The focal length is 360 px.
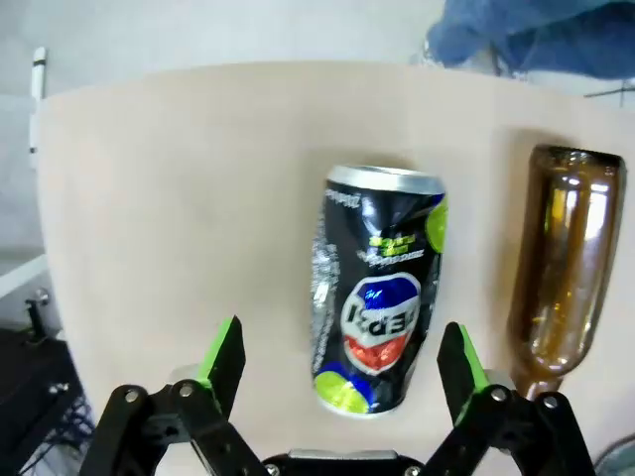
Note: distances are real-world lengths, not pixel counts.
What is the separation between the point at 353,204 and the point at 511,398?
0.089 m

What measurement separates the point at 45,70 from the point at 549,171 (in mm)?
1471

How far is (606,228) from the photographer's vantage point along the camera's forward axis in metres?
0.124

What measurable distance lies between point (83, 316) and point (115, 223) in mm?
80

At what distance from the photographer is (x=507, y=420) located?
0.087m

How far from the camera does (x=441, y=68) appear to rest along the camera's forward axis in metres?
0.161

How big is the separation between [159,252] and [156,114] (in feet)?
0.257

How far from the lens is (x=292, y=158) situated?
0.580ft

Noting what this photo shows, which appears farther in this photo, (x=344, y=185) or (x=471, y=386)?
(x=344, y=185)

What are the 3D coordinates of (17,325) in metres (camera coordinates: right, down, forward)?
(-1.407, 0.387, 1.232)

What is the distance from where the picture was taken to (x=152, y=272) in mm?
199

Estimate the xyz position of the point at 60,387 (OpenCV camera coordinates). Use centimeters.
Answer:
(-102.6, 57.4, 109.1)

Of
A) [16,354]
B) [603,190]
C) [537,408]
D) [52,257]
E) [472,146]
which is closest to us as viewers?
[537,408]

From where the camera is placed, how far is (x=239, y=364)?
137mm

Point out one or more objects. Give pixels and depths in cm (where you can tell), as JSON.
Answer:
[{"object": "brown glass bottle", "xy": [566, 269]}, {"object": "desk", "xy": [180, 198], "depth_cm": 18.6}, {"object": "black can", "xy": [382, 288], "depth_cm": 14.1}]

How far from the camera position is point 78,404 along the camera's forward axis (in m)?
1.106

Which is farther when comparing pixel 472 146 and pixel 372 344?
pixel 472 146

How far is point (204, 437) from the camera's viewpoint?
0.080 meters
